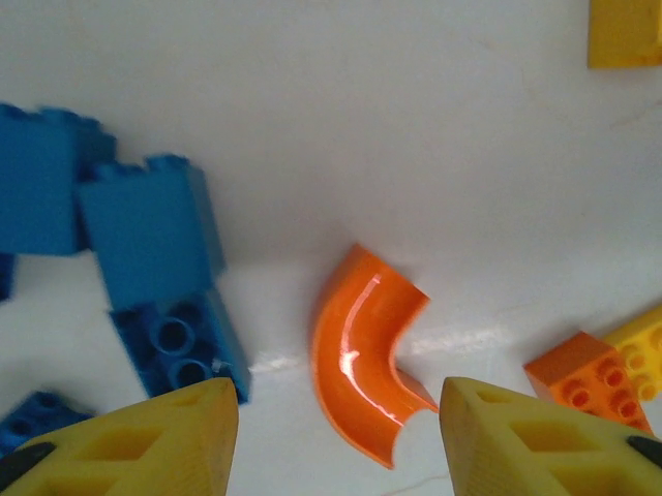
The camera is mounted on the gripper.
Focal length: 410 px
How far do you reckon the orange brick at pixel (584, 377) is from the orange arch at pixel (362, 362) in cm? Approx. 9.2 centimeters.
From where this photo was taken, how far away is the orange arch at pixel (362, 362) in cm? Approx. 15.3 centimeters.
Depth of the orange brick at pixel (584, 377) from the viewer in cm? Approx. 16.3 centimeters.
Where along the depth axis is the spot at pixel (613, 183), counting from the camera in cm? Approx. 17.1 centimeters.
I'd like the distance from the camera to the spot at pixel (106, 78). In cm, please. Approx. 14.1 centimeters.
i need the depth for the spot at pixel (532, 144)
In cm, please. Approx. 16.4 centimeters.
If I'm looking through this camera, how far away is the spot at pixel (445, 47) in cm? Approx. 15.4 centimeters.
